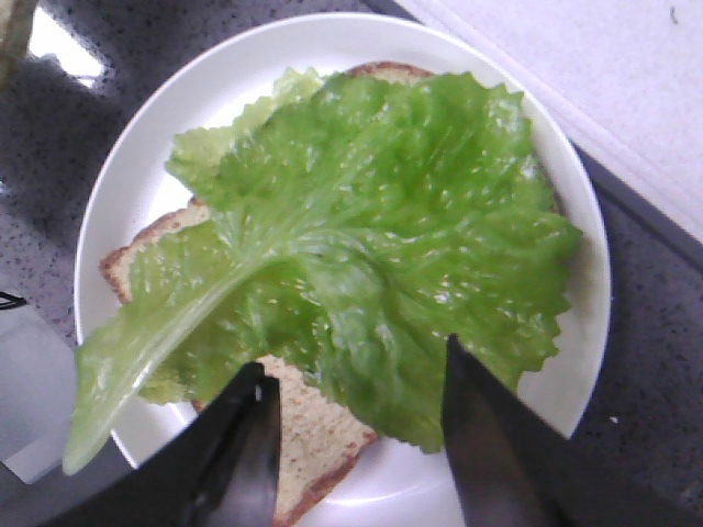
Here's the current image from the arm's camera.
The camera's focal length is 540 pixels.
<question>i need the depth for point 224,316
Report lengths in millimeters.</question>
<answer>Its depth is about 172 mm.</answer>
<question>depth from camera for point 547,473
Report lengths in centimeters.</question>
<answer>Around 7.1 cm.</answer>
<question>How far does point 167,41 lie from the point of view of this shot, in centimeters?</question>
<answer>Roughly 22.6 cm from the viewpoint.</answer>
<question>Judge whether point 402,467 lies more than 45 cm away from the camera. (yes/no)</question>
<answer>no</answer>
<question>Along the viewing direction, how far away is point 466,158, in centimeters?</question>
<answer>16.3 cm from the camera.</answer>
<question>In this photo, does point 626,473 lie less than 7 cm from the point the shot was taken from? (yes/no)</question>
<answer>no</answer>
